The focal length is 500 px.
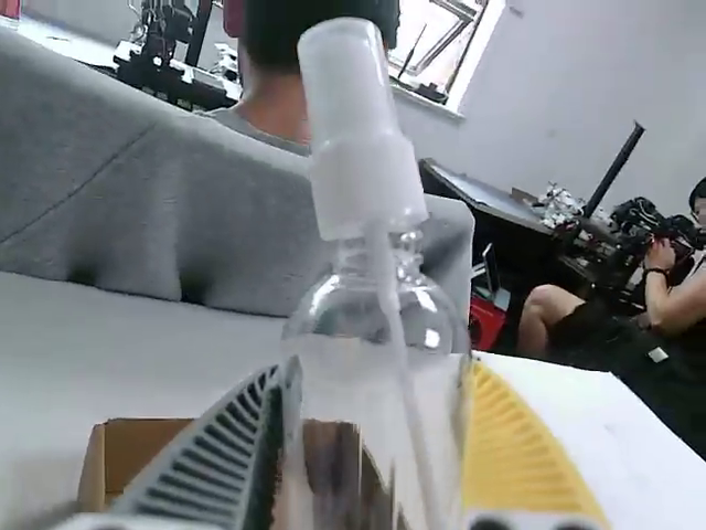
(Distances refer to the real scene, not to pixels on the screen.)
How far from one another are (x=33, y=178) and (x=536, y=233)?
2.42 meters

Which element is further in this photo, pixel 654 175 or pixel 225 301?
pixel 654 175

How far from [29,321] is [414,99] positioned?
259.3 centimetres

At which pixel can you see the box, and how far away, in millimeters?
(111, 468), 282 millimeters

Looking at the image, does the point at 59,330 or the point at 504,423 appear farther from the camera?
the point at 59,330

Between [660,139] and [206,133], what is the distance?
3.48 meters

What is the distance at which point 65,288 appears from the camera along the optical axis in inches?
16.93

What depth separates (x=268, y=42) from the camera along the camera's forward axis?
0.47 metres

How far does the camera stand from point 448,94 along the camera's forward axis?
9.072 ft

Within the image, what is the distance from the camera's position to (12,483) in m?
0.27

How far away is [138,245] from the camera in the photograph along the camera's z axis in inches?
16.73

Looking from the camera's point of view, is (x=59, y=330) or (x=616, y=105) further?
(x=616, y=105)

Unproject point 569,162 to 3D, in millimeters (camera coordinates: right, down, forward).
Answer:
(1327, -640, 3073)

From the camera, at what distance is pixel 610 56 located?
284.3cm

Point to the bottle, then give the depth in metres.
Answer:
[371, 353], 0.098 metres

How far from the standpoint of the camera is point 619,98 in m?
2.96

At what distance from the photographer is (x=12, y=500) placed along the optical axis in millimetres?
257

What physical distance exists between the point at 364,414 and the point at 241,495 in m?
0.03

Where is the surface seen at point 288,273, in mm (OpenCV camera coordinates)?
(-63, 6, 482)
